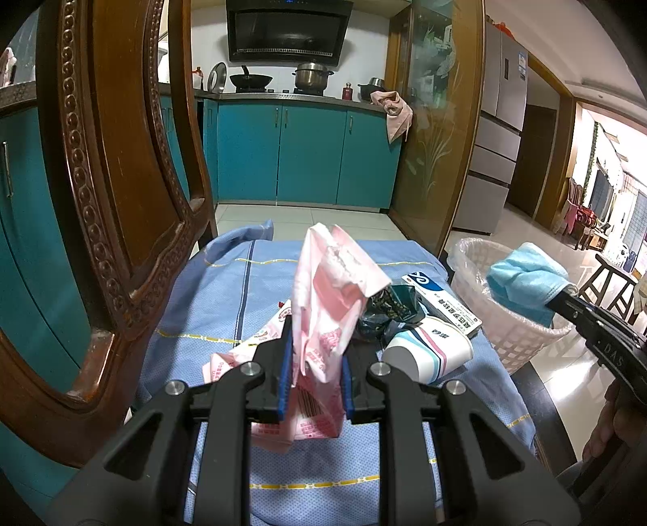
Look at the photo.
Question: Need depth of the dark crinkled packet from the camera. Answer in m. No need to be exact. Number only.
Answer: 0.25

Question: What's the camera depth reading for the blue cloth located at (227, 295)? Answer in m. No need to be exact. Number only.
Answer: 0.32

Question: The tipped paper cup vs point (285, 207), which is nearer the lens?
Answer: tipped paper cup

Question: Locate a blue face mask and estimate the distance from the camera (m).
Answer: No blue face mask in this image

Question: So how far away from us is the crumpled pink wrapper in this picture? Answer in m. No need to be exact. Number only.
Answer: 0.10

